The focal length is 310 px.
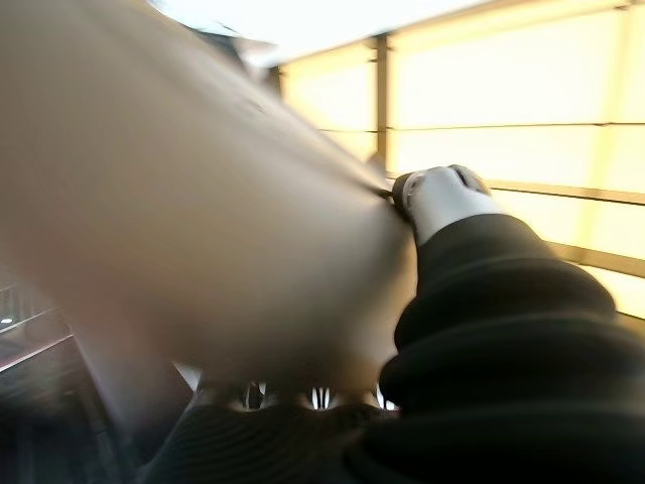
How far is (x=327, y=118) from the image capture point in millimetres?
1207

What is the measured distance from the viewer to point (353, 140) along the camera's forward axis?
114.8 cm

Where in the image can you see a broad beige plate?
(191,222)

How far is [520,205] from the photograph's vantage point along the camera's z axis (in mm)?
842

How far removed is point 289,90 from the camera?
1.304m
